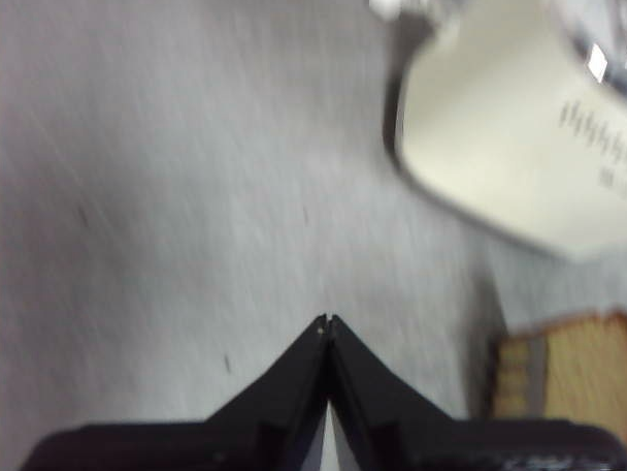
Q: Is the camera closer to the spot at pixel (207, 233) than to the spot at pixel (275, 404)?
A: No.
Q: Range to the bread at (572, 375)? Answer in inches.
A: 12.5
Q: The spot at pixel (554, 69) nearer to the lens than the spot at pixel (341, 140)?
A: Yes.
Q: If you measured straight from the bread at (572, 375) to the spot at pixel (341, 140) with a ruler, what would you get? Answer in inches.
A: 9.4
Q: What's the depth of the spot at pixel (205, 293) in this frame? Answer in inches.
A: 11.5
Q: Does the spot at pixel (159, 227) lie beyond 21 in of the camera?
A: No.
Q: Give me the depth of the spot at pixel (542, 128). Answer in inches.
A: 12.2
